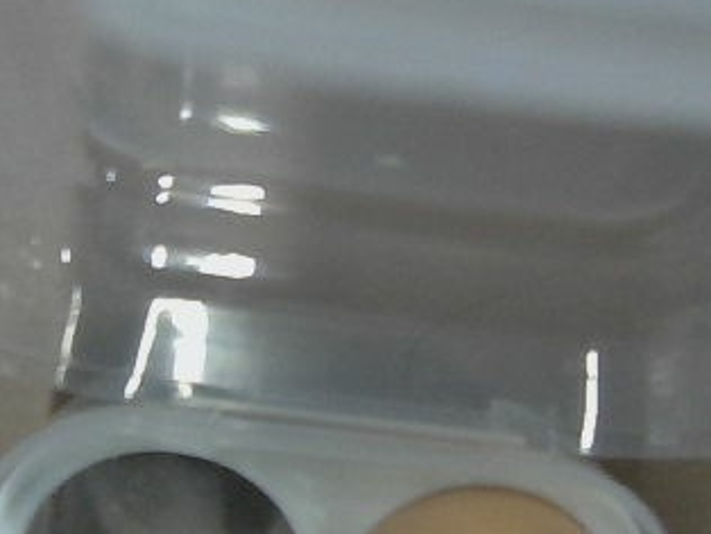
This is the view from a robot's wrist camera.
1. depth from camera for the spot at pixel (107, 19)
16.3 centimeters
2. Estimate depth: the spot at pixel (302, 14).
16.3 centimeters
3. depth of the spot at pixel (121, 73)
16.4 centimeters
